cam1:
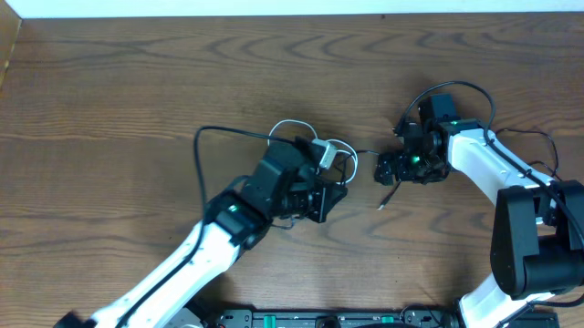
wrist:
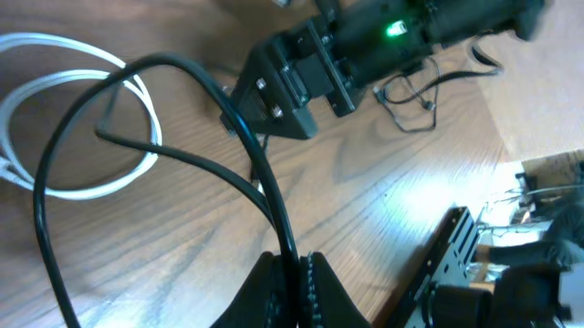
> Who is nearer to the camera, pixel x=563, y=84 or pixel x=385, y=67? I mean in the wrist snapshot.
pixel x=385, y=67
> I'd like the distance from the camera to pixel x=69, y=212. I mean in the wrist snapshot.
18.9 centimeters
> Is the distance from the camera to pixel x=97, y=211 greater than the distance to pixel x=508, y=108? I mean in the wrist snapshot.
no
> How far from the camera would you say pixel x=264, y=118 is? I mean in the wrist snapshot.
20.2 centimeters
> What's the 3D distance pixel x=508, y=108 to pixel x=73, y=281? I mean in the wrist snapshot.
86.6 centimeters
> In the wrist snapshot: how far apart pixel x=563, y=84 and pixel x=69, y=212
86.9 centimeters
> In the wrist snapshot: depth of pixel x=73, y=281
18.3 centimeters
